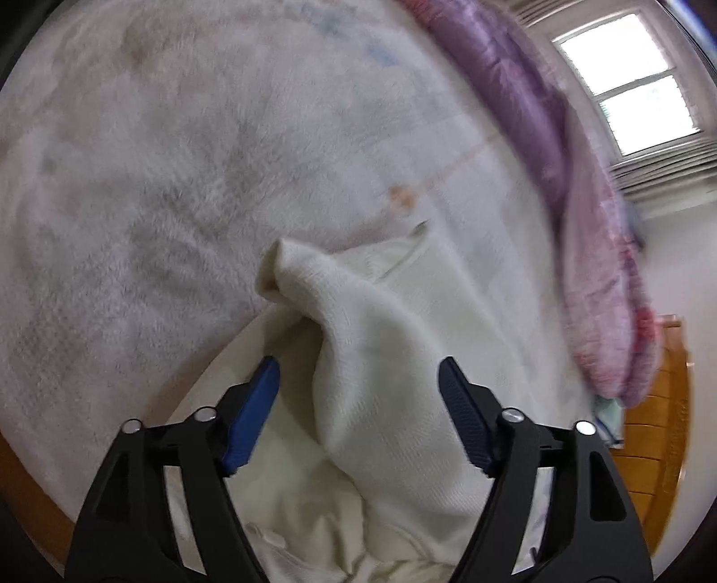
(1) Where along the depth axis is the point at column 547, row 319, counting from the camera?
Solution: 0.451 meters.
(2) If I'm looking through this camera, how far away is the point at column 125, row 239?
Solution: Approximately 0.132 meters.
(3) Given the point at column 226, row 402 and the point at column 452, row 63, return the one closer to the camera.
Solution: The closer one is the point at column 226, row 402.
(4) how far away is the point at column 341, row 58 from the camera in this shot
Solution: Around 0.247 meters.
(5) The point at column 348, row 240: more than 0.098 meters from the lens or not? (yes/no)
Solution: yes
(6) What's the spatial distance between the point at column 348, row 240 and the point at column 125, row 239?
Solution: About 0.176 meters apart.
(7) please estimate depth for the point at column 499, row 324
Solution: That's 0.335 meters.
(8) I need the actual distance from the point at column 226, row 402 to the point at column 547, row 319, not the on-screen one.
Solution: Looks like 0.564 meters.
